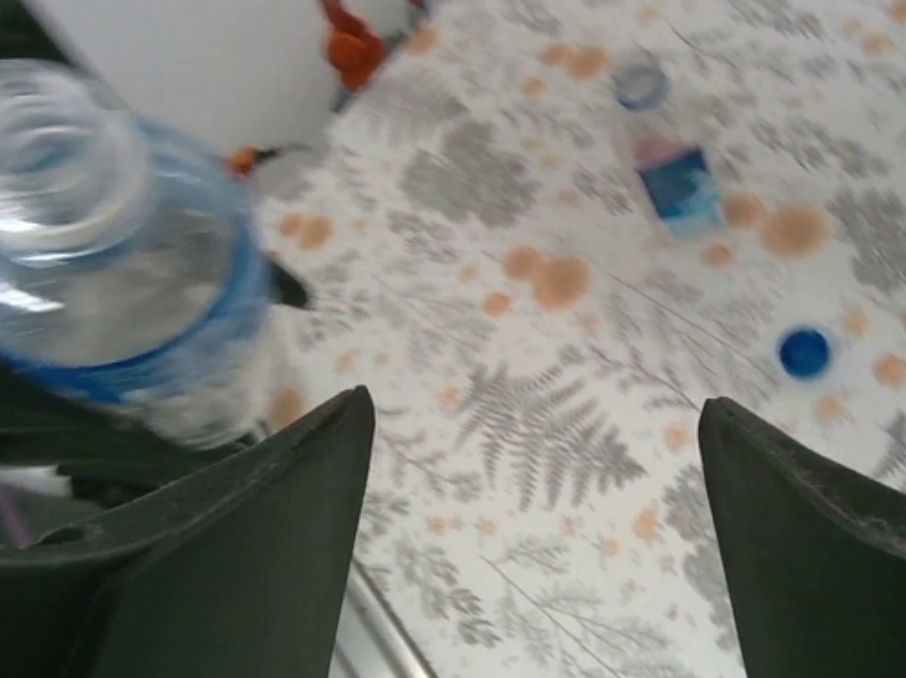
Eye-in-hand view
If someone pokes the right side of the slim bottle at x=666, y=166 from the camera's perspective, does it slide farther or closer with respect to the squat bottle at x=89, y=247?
Closer
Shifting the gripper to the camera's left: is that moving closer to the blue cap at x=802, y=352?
No
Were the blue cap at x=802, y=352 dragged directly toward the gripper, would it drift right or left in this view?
Left
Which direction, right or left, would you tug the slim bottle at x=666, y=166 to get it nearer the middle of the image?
Left
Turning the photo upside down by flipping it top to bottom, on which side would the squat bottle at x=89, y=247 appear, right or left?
Left
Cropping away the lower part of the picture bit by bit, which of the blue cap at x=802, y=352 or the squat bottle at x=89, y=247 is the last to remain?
The squat bottle
